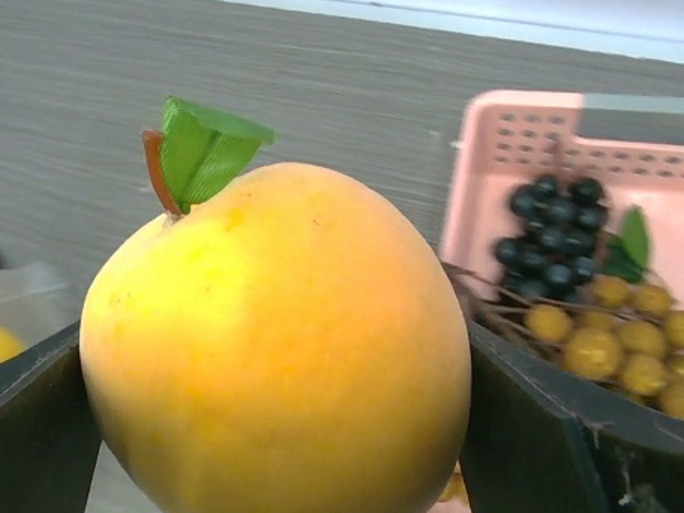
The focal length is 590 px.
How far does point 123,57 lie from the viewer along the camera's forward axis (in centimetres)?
56.3

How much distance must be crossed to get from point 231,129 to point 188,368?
44mm

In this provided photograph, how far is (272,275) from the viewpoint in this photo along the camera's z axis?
9.4 centimetres

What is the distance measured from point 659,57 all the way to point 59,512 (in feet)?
1.666

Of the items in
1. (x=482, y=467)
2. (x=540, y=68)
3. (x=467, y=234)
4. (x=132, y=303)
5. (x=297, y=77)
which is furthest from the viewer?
(x=297, y=77)

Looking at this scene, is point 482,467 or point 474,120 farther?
point 474,120

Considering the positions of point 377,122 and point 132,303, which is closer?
point 132,303

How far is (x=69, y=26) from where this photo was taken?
0.595m

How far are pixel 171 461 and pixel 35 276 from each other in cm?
45.2

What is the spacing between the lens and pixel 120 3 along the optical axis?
1.949 ft

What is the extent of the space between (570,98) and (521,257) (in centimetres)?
10.1

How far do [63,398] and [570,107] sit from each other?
0.343 m

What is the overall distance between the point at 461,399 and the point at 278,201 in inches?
1.93

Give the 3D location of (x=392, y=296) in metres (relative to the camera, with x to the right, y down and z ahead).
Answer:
(0.008, 0.007, 0.100)

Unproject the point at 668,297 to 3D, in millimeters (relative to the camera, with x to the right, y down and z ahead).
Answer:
(183, 23, 348)

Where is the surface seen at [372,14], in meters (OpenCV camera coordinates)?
(0.027, -0.217, 0.531)

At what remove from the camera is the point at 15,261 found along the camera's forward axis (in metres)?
0.492

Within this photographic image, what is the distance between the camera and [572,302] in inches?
14.29

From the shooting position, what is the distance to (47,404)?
10.1 cm

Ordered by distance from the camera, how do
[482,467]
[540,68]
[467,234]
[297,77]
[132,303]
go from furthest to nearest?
[297,77], [540,68], [467,234], [482,467], [132,303]

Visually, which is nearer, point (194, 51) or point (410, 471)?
point (410, 471)

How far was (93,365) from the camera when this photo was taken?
0.103 m

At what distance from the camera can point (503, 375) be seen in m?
0.111
